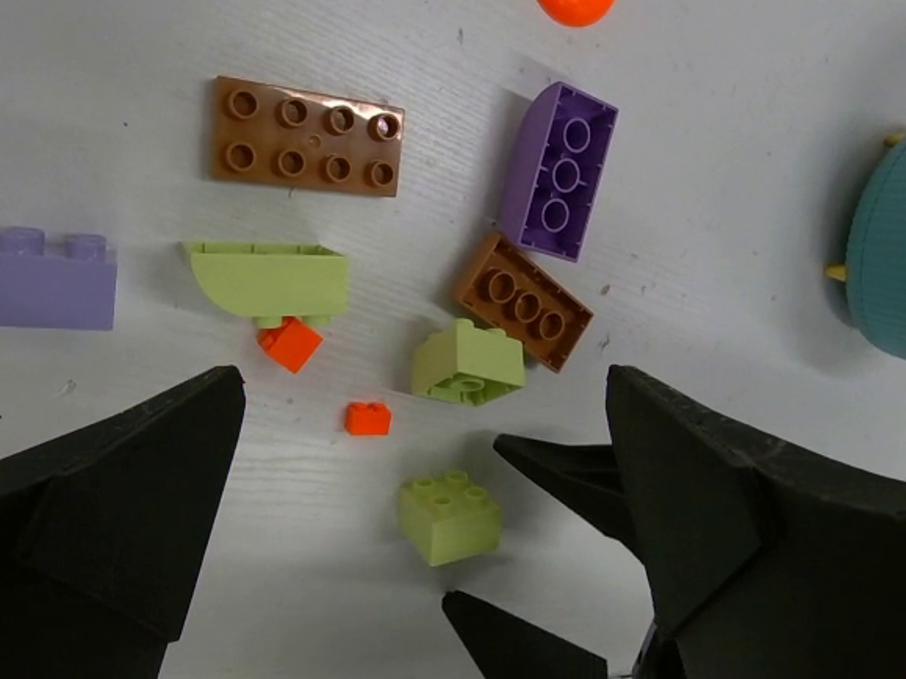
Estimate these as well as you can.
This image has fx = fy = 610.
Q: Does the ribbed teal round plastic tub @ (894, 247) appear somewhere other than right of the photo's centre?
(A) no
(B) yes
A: (A)
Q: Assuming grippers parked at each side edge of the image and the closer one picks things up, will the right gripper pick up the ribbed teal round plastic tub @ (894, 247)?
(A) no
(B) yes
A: (B)
